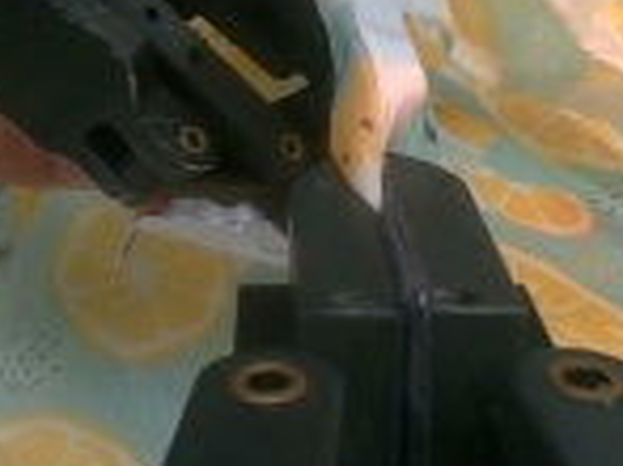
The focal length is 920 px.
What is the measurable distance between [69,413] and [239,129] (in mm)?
111

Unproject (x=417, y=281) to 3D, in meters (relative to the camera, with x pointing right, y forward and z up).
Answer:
(0.010, 0.087, -0.004)

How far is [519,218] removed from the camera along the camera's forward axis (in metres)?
0.236

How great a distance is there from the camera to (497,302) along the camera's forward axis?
0.084 metres

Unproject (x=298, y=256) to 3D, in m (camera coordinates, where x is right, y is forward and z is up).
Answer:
(-0.001, 0.092, -0.002)

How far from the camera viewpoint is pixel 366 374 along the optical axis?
0.083m

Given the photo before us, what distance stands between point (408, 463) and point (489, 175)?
163 millimetres

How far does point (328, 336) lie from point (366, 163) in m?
0.044

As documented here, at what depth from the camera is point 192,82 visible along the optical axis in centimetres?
14.8

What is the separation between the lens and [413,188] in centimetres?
11.2

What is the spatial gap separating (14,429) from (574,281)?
5.60 inches

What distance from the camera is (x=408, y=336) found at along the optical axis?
0.084 meters

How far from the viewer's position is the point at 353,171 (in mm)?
121

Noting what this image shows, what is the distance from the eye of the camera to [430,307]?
8.3cm

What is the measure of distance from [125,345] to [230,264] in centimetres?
3.6

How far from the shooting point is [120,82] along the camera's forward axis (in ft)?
0.452

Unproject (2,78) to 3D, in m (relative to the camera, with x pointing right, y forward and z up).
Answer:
(-0.047, 0.137, 0.024)

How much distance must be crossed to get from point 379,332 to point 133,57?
0.074 metres
